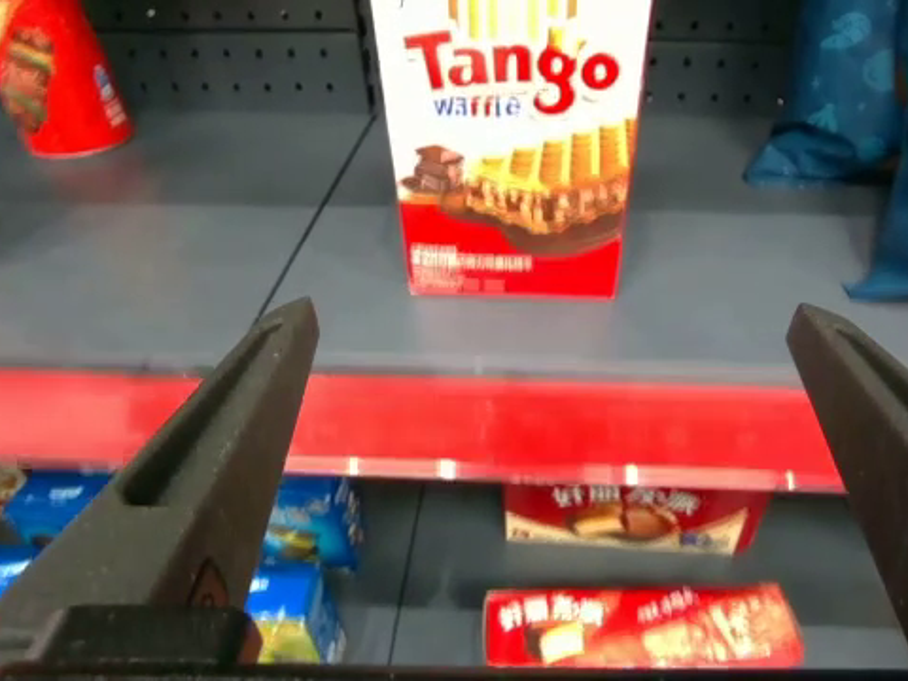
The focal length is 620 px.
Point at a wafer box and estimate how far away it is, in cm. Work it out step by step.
Location: (513, 142)
Endpoints: (392, 149), (636, 149)
Span in pixels = 636 − 392 = 244 px
Physical span ≈ 10.7 cm
Depth = focal length × physical span ÷ span in pixels = 620 × 10.7 ÷ 244 = 27.2 cm
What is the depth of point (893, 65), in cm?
34.7
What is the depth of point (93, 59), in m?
0.42
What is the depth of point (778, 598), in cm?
51.5
